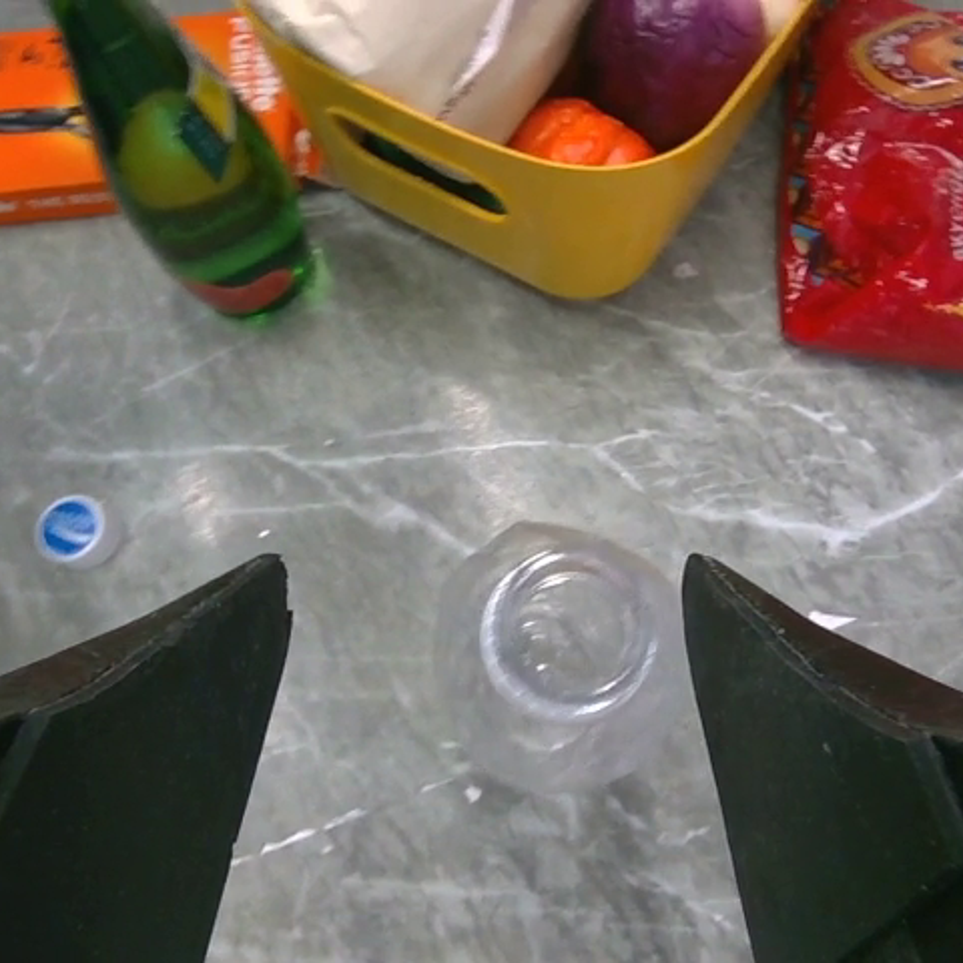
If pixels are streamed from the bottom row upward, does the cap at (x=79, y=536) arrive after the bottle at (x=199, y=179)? no
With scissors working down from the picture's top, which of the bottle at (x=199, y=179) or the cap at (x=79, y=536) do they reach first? the bottle
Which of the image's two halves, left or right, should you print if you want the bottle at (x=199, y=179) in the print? left
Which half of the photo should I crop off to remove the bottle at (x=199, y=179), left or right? left
